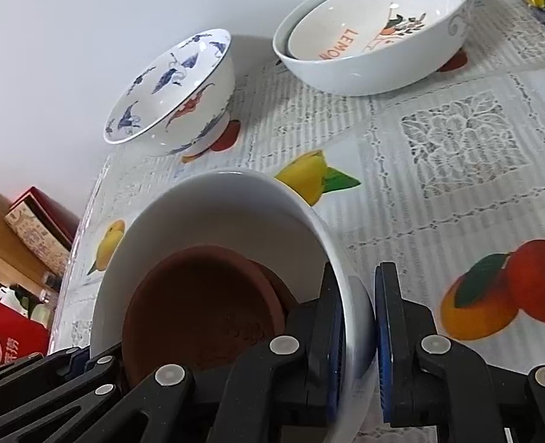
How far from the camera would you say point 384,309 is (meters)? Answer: 0.092
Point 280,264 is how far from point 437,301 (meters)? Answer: 0.104
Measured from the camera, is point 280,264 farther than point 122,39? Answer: no
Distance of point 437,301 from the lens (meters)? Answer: 0.190
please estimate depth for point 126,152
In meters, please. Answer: 0.518
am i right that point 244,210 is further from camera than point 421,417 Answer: yes
